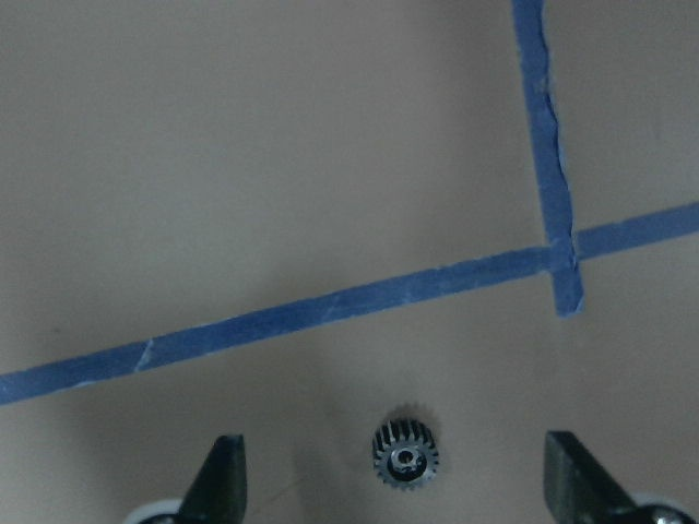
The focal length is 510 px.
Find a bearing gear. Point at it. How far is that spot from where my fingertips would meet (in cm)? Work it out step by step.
Where the fingertips would meet: pixel (391, 445), depth ≈ 16.0 cm
Bearing gear: pixel (406, 457), depth ≈ 17.5 cm
Forward = object depth − fingertip depth = 17.5 − 16.0 = 1.5 cm
Right of the fingertips ≈ 0.6 cm
Down from the fingertips ≈ 0.9 cm
Total distance = √(forward² + right² + down²) = √(1.5² + 0.6² + 0.9²) = 1.8 cm
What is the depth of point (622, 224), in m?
0.164
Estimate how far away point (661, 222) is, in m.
0.165
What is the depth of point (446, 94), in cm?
15.3
